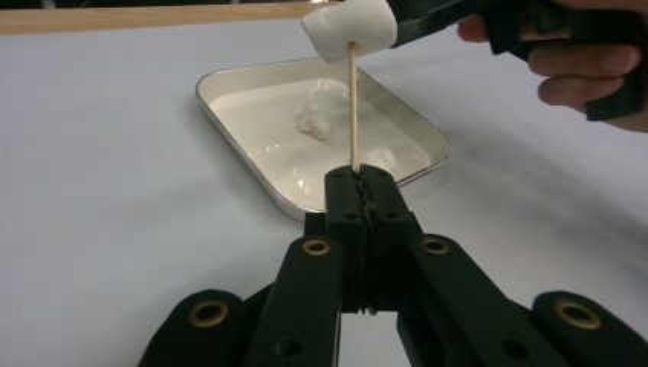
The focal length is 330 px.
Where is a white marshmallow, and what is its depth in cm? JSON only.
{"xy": [358, 22], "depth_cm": 15.3}
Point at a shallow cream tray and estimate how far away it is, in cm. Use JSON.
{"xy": [255, 97], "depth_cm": 26.5}
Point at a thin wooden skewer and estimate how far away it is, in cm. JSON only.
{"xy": [352, 43], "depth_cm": 16.1}
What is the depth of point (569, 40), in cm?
18.6
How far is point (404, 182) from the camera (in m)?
0.22
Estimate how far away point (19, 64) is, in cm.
23.3
